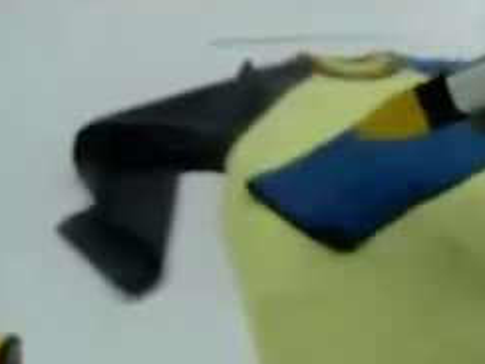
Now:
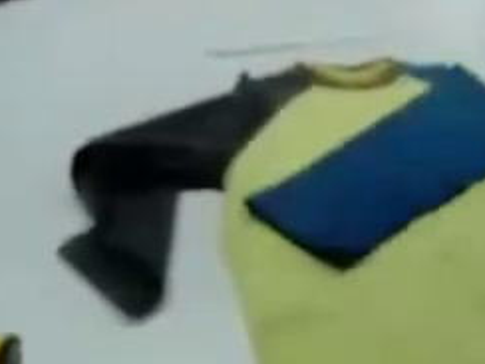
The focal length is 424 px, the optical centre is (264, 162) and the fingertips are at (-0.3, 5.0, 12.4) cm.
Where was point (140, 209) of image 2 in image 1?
[141, 189]
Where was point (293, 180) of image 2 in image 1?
[293, 164]
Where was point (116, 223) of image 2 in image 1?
[117, 202]
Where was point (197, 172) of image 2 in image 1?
[199, 154]
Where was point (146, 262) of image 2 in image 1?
[145, 240]
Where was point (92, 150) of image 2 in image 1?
[95, 129]
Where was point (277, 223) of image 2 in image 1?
[277, 206]
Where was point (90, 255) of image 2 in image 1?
[90, 233]
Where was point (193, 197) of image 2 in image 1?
[195, 179]
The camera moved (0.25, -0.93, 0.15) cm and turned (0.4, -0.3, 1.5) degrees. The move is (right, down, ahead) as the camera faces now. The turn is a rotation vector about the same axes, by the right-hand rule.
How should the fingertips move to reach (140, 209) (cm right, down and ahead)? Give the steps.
Same point in image 1: (141, 189)
Lens distortion: small
With the camera's turn undone = (141, 189) rotated by (-0.4, 0.3, -1.5) degrees = (144, 195)
Parallax in y = 195 − 209 = -14 px
Pixels from centre = 195 − 162 = 33 px
Depth = (focal length × move down − pixels from centre × move ahead) / parallax = (424 × (-0.93) − 33 × 0.15) / (-14) = (-394.32 − 4.95) / (-14) = -399.27 / (-14) = 28.5 cm
Right of the camera ≈ -8.6 cm
Down from the camera ≈ 3.3 cm
From the fingertips = (right, down, depth) − fingertips = (-8.6, 3.3, 28.5) − (-0.3, 5.0, 12.4) = (-8.3, -1.7, 16.1) cm
Between the fingers? no
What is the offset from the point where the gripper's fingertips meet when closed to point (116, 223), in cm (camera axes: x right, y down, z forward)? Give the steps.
Same point in image 1: (117, 202)
Lens distortion: too large to triangulate
Depth ≈ 27.2 cm
Right of the camera ≈ -10.0 cm
Down from the camera ≈ 4.1 cm
From the fingertips = (right, down, depth) − fingertips = (-10.0, 4.1, 27.2) − (-0.3, 5.0, 12.4) = (-9.7, -0.9, 14.8) cm
Between the fingers? no
